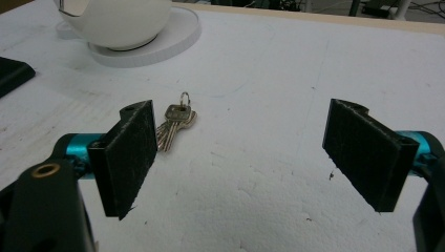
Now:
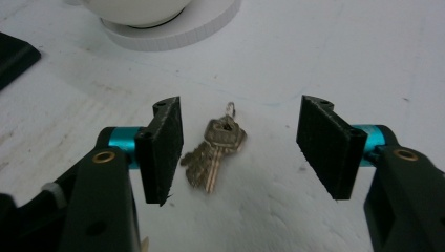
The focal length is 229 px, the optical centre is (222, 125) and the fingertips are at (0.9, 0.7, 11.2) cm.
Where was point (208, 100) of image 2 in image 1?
[170, 96]
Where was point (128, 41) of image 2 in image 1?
[110, 60]
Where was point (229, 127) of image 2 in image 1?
[183, 109]
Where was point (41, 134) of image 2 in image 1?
[32, 128]
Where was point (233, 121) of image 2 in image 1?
[186, 105]
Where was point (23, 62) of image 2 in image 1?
[20, 78]
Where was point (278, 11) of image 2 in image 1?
[228, 38]
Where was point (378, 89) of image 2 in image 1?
[295, 83]
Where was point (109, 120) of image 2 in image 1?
[91, 114]
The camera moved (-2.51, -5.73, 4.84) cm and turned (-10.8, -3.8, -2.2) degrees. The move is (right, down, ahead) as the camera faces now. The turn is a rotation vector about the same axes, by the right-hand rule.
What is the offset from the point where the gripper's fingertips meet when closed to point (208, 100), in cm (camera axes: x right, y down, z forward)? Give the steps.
Match in image 1: (170, 96)
Lens distortion: small
Without the rotation = (170, 96) rotated by (10.8, 3.8, 2.2) degrees = (186, 49)
Shift in y = 49 - 100 = -51 px
Pixels from centre = 49 - 125 = -76 px
Depth = (focal length * move down - pixels from centre * move ahead) / shift = (229 * (-5.73) - (-76) * 4.84) / (-51) = (-1312.17 - (-367.84)) / (-51) = -944.33 / (-51) = 18.5 cm
Right of the camera = (x - centre x) * depth / focal length = (208 - 222) * 18.5 / 229 = -1.1 cm
Down from the camera = (y - centre y) * depth / focal length = (100 - 125) * 18.5 / 229 = -2.0 cm
Offset = (right, down, depth) - fingertips = (-1.1, -2.0, 18.5) - (0.9, 0.7, 11.2) = (-2.0, -2.7, 7.3) cm
Between the fingers? no
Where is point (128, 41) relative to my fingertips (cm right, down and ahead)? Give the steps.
Match in image 1: (110, 60)
Lens distortion: small
Without the rotation = (110, 60) rotated by (10.8, 3.8, 2.2) degrees = (124, 9)
Shift in y = 9 - 41 = -32 px
Pixels from centre = 9 - 125 = -116 px
Depth = (focal length * move down - pixels from centre * move ahead) / shift = (229 * (-5.73) - (-116) * 4.84) / (-32) = (-1312.17 - (-561.44)) / (-32) = -750.73 / (-32) = 23.5 cm
Right of the camera: about -9.7 cm
Down from the camera: about -8.7 cm
Offset = (right, down, depth) - fingertips = (-9.7, -8.7, 23.5) - (0.9, 0.7, 11.2) = (-10.6, -9.4, 12.3) cm
Between the fingers? no
